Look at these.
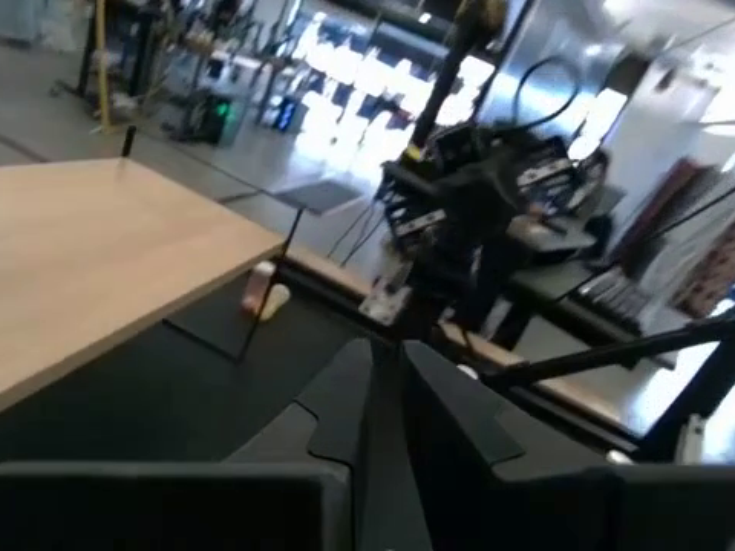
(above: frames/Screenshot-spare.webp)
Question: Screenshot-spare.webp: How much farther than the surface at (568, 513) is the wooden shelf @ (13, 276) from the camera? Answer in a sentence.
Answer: The extra depth of the wooden shelf @ (13, 276) over the surface at (568, 513) is 0.220 m.

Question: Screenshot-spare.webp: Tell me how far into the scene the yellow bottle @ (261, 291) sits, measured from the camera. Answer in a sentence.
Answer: Relative to the camera, the yellow bottle @ (261, 291) sits at a depth of 0.623 m.

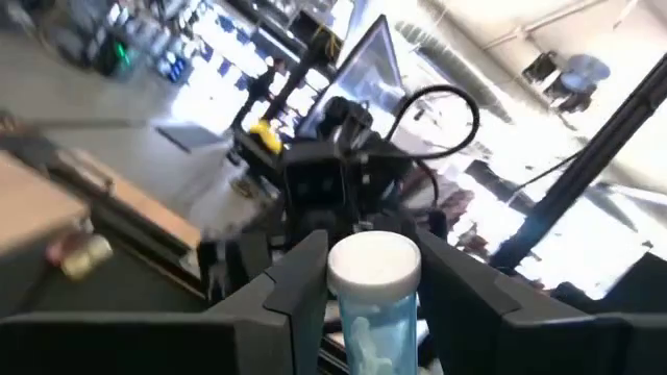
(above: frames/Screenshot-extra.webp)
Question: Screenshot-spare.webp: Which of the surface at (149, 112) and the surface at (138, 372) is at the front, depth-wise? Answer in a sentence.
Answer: Of the surface at (149, 112) and the surface at (138, 372), the shallower in depth is the surface at (138, 372).

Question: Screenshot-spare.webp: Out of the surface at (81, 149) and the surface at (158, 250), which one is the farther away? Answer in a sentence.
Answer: Comparing the surface at (158, 250) and the surface at (81, 149), the more distant object is the surface at (81, 149).

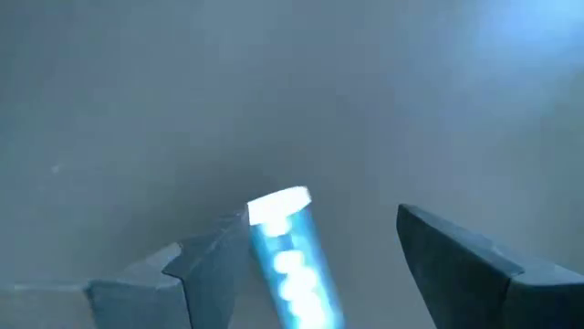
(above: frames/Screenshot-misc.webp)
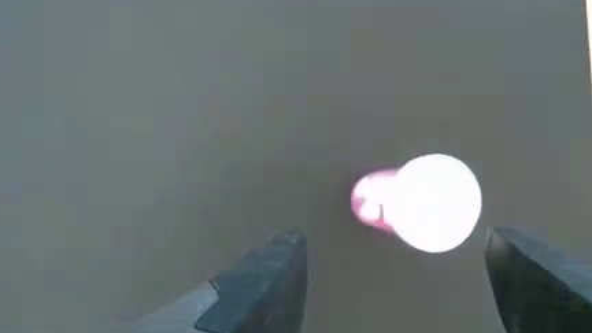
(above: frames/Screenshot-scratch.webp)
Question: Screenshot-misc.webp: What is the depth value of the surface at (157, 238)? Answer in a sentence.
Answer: Measured from the camera, the surface at (157, 238) is 0.128 m away.

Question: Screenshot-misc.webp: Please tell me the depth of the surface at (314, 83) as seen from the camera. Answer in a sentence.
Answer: The depth at the surface at (314, 83) is 0.156 m.

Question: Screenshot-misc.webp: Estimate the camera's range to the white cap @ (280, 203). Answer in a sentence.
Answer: The distance from the camera to the white cap @ (280, 203) comes out to 0.123 m.

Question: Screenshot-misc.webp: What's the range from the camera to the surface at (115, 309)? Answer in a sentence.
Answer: The distance from the camera to the surface at (115, 309) is 0.040 m.

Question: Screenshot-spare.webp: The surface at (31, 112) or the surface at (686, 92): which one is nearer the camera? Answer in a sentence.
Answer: Of the surface at (31, 112) and the surface at (686, 92), the camera is closer to the surface at (31, 112).

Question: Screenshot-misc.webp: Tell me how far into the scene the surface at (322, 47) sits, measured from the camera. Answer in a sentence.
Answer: The camera sees the surface at (322, 47) at a depth of 0.159 m.

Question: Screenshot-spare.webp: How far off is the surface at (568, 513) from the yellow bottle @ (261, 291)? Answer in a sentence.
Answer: A string stretched from the yellow bottle @ (261, 291) to the surface at (568, 513) would measure 0.601 m.

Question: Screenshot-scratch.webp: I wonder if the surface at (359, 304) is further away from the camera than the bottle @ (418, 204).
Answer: Yes

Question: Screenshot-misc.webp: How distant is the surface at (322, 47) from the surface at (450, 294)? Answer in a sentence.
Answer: Measured in 3D, the distance from the surface at (450, 294) to the surface at (322, 47) is 0.131 m.

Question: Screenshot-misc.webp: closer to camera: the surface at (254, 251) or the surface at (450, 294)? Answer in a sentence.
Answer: From the camera's viewpoint, the closer of the surface at (254, 251) and the surface at (450, 294) is the surface at (450, 294).

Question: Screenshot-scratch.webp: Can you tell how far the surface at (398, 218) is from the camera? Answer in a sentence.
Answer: The surface at (398, 218) is at a depth of 0.118 m.

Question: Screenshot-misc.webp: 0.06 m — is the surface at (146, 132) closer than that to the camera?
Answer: No

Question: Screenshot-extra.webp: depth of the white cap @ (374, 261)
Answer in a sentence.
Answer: The depth at the white cap @ (374, 261) is 0.093 m.

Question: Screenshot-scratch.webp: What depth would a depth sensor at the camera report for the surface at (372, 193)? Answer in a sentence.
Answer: The distance from the camera to the surface at (372, 193) is 0.156 m.

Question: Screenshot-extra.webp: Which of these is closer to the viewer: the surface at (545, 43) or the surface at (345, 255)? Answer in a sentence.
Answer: Between the surface at (545, 43) and the surface at (345, 255), the one that comes first in depth is the surface at (345, 255).

